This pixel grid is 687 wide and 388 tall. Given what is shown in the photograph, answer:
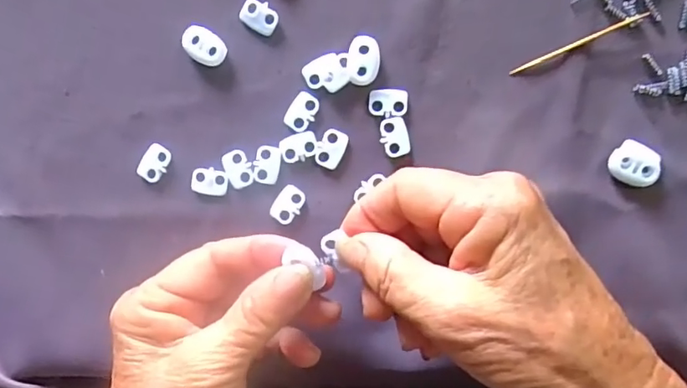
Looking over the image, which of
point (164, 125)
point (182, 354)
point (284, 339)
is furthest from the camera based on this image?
point (164, 125)

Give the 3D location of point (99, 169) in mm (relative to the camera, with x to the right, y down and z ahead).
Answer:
(-126, -13, 273)

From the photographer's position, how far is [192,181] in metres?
0.27

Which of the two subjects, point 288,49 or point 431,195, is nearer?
point 431,195

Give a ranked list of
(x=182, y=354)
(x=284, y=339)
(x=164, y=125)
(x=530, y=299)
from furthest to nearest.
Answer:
(x=164, y=125), (x=284, y=339), (x=182, y=354), (x=530, y=299)

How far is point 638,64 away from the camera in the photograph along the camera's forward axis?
0.25m

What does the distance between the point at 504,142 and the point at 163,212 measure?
0.566 feet

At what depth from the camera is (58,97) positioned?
0.894 feet

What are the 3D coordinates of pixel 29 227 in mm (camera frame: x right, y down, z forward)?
(-165, 18, 278)

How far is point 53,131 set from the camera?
10.77 inches

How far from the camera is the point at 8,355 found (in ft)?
0.93

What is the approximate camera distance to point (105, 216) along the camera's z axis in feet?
0.90

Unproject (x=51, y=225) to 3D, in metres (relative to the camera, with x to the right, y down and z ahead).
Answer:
(-0.154, 0.017, 0.279)

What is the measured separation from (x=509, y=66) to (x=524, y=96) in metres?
0.02

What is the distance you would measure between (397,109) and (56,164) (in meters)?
0.18

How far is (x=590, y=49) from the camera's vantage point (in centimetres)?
25.0

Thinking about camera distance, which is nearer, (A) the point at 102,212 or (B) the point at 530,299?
(B) the point at 530,299

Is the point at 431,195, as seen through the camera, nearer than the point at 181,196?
Yes

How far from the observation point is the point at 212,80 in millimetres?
264

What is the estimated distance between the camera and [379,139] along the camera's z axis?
0.26m

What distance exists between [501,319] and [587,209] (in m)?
0.11

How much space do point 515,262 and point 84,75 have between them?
22.6 centimetres

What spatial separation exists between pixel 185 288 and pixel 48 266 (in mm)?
103
